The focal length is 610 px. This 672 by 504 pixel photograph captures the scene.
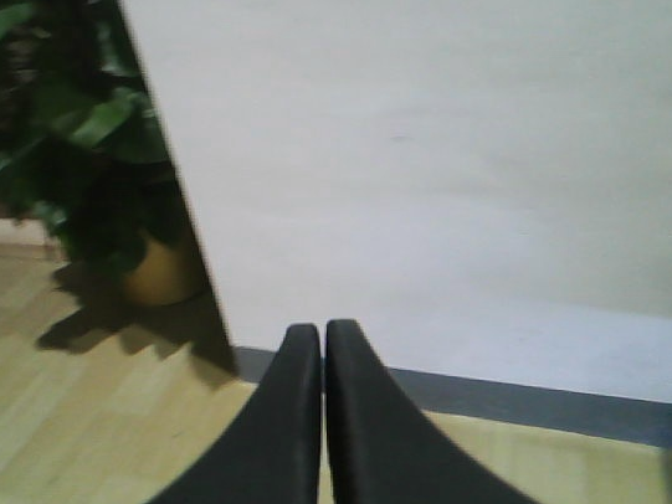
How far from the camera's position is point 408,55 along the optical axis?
88.5cm

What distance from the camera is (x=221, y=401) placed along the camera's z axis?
57.02 inches

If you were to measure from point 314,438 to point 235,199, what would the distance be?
1080mm

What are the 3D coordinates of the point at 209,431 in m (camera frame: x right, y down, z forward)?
(-0.279, 0.394, 1.383)

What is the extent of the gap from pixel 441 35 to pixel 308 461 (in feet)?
2.821

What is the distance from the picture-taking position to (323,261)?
1164 millimetres

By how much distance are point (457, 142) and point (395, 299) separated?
1.154 feet

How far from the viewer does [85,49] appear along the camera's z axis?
4.092 ft

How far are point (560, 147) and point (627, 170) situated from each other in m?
0.098

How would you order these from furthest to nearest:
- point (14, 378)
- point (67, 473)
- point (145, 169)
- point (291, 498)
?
point (14, 378) → point (145, 169) → point (67, 473) → point (291, 498)

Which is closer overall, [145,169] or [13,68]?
[13,68]

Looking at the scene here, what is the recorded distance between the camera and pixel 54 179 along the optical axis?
1339mm

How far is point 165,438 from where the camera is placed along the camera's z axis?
4.552 feet

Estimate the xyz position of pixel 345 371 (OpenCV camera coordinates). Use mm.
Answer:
(2, 18, 97)

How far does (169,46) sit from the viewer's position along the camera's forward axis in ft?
3.262

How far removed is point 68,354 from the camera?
1675 millimetres

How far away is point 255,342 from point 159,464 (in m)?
0.319

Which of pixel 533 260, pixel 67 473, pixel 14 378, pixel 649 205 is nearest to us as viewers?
pixel 649 205

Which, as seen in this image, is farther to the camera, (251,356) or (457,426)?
(251,356)

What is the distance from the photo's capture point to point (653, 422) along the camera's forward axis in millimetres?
1177

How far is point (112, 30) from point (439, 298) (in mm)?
820

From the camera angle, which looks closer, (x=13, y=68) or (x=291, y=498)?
(x=291, y=498)

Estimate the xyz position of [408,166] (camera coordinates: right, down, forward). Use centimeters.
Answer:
(11.7, -13.8, 99.3)
